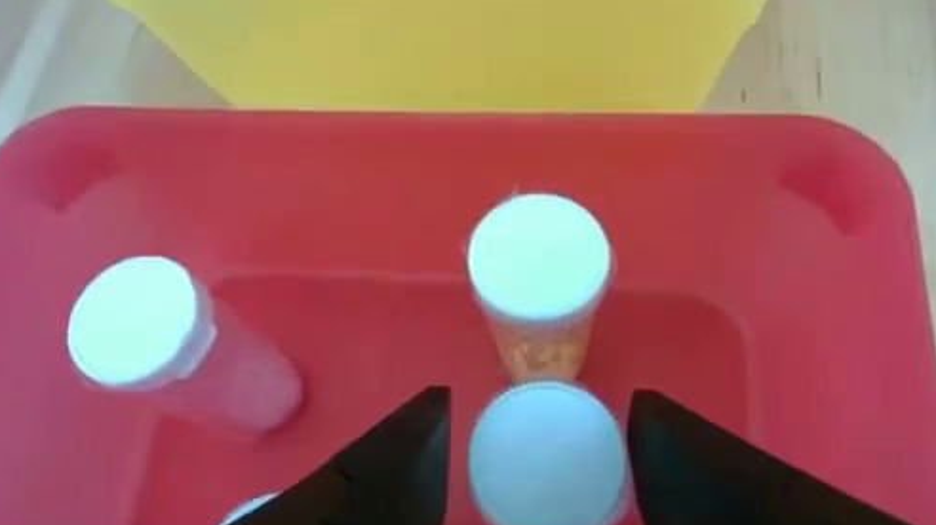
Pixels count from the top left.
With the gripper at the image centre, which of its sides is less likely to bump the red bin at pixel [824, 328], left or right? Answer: left
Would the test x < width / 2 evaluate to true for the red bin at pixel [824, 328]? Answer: no
